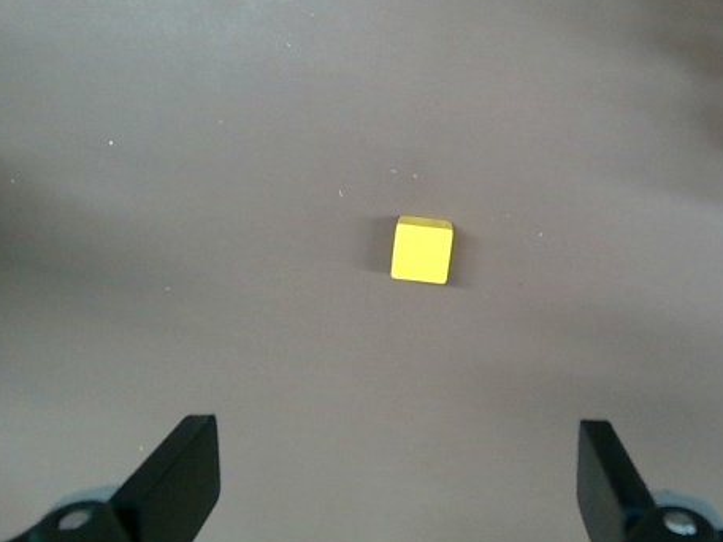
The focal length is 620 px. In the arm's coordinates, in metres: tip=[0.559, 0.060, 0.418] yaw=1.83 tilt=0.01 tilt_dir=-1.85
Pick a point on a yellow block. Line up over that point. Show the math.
Yellow block: pixel (420, 255)
Where the gripper would land: (431, 233)
Offset right in the image: about -0.009 m
Offset up in the image: about -0.019 m
Image right, in the arm's axes = (cos(yaw), sin(yaw)) = (cos(1.83), sin(1.83)) = (-0.256, 0.967)
Image up, in the arm's axes = (-sin(yaw), cos(yaw)) = (-0.967, -0.256)
Move = offset right * image right + offset up * image up = -0.009 * (-0.256, 0.967) + (-0.019) * (-0.967, -0.256) = (0.021, -0.004) m
Goal = tip + move = (0.559, 0.060) + (0.021, -0.004) = (0.580, 0.056) m
Distance to move = sqrt(0.021^2 + (-0.004)^2) = 0.021 m
Already lined up (within 0.02 m)? 0.021 >= 0.02, so no
